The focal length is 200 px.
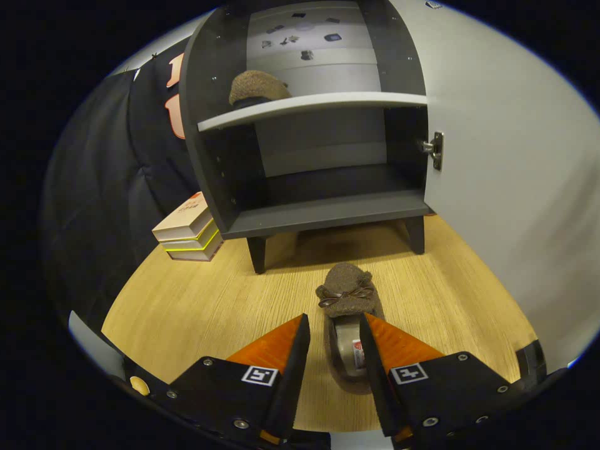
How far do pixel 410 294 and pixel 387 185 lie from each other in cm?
23.6

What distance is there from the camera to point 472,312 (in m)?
0.193

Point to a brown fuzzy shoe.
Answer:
(347, 294)

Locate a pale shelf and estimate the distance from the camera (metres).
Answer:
[307,107], 0.233 metres

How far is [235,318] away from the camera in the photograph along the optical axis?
0.309m

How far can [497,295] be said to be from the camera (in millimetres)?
192

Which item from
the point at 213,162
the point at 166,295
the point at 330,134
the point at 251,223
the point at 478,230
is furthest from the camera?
the point at 330,134

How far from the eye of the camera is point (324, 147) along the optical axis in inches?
19.73

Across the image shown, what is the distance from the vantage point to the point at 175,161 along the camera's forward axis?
733mm

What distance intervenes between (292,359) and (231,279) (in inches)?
13.82

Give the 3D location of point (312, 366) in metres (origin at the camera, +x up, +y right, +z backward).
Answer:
(-0.212, 0.007, -0.207)

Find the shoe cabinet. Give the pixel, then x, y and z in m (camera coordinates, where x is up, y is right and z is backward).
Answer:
[327, 212], at (0.023, 0.042, -0.319)

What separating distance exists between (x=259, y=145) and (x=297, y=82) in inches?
8.81

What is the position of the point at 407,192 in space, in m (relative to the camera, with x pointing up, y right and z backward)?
(0.069, 0.189, -0.326)

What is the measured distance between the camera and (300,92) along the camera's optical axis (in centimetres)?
41.7

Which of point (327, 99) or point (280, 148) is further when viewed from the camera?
point (280, 148)

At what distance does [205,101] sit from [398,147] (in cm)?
39.3

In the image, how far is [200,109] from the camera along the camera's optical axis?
8.78 inches

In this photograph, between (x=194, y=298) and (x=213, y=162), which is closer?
(x=213, y=162)

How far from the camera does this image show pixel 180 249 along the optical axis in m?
0.472
